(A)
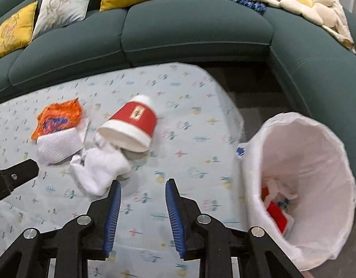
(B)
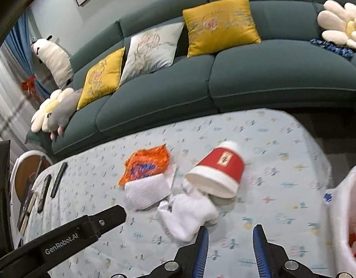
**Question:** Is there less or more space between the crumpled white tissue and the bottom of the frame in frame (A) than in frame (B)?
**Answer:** More.

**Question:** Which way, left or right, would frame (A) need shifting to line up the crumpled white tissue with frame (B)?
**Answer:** Right.

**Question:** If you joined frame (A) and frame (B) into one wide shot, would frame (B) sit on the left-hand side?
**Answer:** Yes.

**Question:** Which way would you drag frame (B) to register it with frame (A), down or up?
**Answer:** Up.

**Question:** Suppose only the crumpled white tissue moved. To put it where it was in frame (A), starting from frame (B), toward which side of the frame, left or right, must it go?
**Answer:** Left.

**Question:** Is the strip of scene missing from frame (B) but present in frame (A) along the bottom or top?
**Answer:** Bottom.

